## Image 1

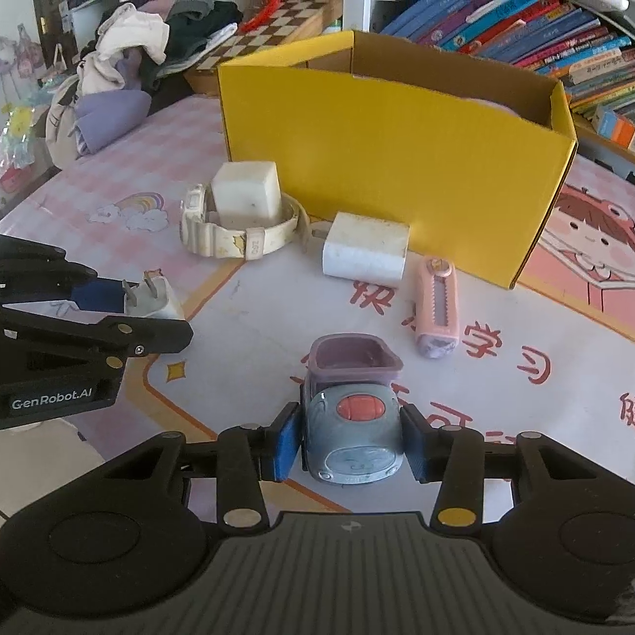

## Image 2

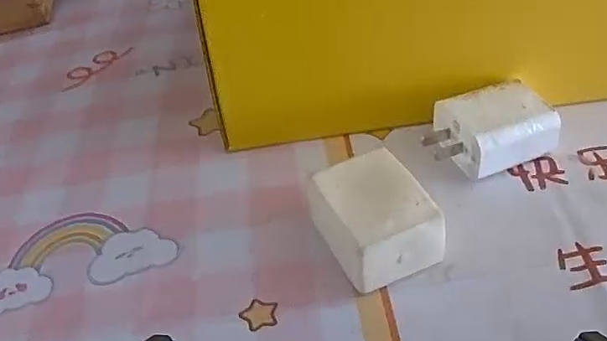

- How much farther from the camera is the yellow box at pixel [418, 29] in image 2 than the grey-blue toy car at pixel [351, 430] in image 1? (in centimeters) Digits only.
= 18.2
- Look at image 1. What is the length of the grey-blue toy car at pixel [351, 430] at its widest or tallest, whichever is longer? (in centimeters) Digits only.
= 5.8
